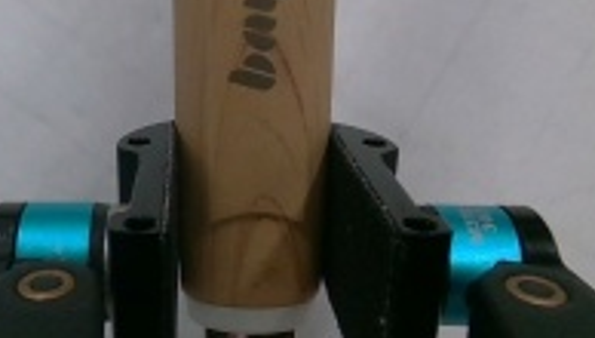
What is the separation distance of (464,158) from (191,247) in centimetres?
7.9

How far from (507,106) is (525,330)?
0.090m

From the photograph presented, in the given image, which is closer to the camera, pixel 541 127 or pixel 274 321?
pixel 274 321

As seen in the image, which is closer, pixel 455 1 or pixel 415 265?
pixel 415 265

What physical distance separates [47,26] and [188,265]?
0.082m

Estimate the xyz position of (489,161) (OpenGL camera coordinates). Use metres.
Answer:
(0.039, 0.002, -0.148)

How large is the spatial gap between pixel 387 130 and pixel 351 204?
0.064m

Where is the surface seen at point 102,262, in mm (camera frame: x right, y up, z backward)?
(-22, -11, -73)

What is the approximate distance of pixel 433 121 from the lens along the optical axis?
14.8 centimetres

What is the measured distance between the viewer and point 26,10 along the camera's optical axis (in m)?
0.141

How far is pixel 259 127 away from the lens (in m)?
0.082

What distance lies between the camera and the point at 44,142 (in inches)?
5.37

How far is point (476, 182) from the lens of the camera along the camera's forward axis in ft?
0.481

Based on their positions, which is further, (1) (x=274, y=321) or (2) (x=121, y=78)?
(2) (x=121, y=78)

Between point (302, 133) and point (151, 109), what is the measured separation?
6.5 cm

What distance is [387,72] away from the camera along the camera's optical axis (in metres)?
0.149

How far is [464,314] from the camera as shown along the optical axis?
0.261ft

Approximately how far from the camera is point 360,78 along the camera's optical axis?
148 millimetres

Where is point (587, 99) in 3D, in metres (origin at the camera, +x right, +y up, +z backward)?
(0.061, 0.015, -0.153)

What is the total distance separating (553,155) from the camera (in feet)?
0.491
